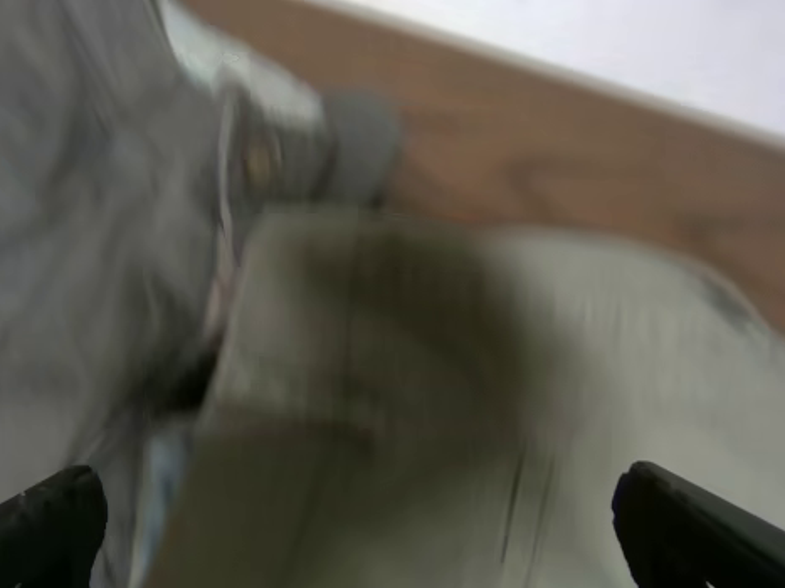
The lateral shift required before the jaws line up with the darker grey garment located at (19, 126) is 14 centimeters to the left.
The fingertips would come level with the darker grey garment after a forward move of 16 centimeters.
In tool coordinates, the vertical delta from the gripper's pointing axis to the darker grey garment is 4 centimeters up.
